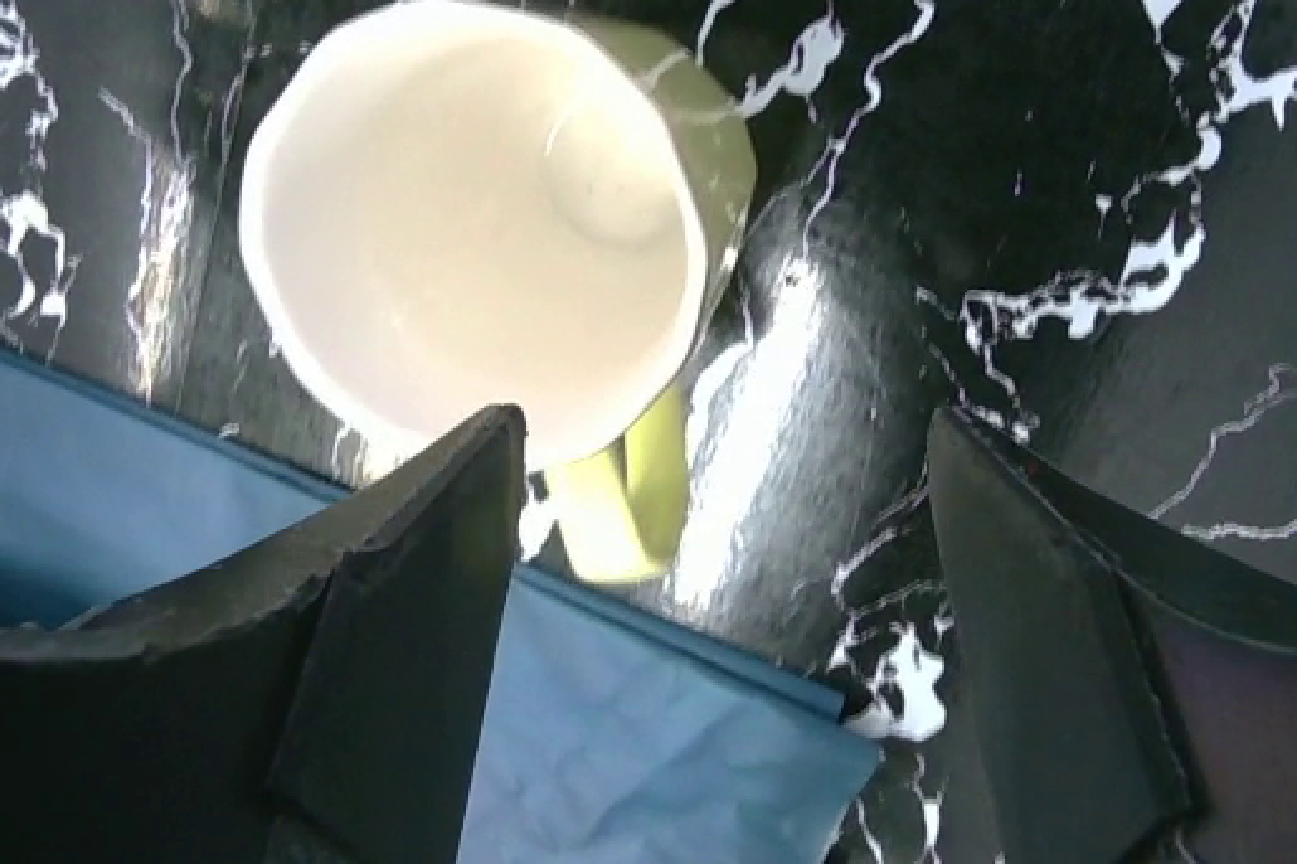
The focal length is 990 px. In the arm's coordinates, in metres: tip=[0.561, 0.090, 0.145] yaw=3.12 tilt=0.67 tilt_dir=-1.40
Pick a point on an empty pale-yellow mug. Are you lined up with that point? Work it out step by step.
Empty pale-yellow mug: at (487, 225)
Spot straight below the gripper: (798, 266)
Offset right in the picture ≈ -0.070 m
Offset up in the picture ≈ 0.017 m
Picture right, in the arm's axes = (cos(yaw), sin(yaw)) = (cos(3.12), sin(3.12)) = (-1.000, 0.022)
Picture up, in the arm's axes = (-sin(yaw), cos(yaw)) = (-0.022, -1.000)
Move = offset right × picture right + offset up × picture up = -0.070 × (-1.000, 0.022) + 0.017 × (-0.022, -1.000) = (0.070, -0.019) m
New position = tip + move = (0.561, 0.090) + (0.070, -0.019) = (0.631, 0.071) m
Distance to move = √(0.070² + (-0.019)²) = 0.073 m
Lined up (within 0.02 m)? 0.073 ≥ 0.02, so no
